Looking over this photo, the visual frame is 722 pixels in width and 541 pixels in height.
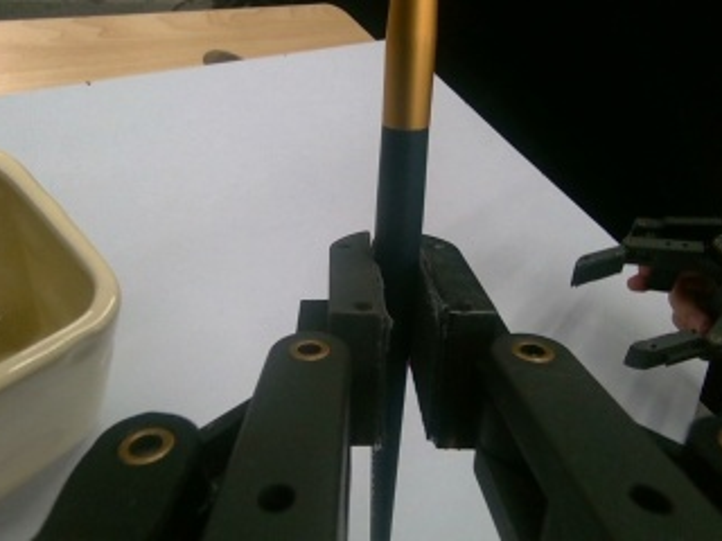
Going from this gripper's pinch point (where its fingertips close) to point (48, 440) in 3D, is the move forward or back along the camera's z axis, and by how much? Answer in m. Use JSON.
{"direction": "forward", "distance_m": 0.063}

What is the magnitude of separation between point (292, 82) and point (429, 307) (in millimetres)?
424

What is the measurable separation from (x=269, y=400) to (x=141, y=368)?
0.694ft

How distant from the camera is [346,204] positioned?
39.3cm

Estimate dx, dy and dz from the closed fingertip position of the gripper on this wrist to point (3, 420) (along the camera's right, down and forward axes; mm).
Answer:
(-106, 40, 21)

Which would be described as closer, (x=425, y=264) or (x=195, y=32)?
(x=425, y=264)

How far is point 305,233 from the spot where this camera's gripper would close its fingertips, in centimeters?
24.8

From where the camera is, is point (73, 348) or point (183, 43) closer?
point (73, 348)

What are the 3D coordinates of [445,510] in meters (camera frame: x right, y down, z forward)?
(0.048, 0.137, 0.280)

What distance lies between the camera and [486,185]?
503mm

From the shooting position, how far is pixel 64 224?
151 millimetres

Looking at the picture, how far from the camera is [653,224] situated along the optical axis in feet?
1.222

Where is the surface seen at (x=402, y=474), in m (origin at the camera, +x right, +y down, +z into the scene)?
(0.023, 0.116, 0.280)

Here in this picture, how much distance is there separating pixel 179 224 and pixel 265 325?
8.6cm

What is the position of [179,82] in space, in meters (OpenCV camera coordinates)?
(-0.146, -0.152, 0.387)

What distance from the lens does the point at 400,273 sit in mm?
95

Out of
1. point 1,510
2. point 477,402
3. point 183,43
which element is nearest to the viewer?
point 477,402

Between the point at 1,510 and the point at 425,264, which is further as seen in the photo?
the point at 1,510

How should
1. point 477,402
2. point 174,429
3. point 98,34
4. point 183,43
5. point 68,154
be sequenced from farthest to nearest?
1. point 183,43
2. point 98,34
3. point 68,154
4. point 477,402
5. point 174,429

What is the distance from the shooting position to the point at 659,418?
0.412 metres

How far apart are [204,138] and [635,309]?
16.89 inches

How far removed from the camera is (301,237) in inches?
13.77

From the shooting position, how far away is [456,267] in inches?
3.75

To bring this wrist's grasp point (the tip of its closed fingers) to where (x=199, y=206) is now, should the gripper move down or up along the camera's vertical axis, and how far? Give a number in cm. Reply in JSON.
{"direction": "up", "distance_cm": 4.5}

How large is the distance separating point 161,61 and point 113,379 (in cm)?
31.1

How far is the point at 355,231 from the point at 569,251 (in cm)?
24.5

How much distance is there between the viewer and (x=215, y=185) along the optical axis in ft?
1.116
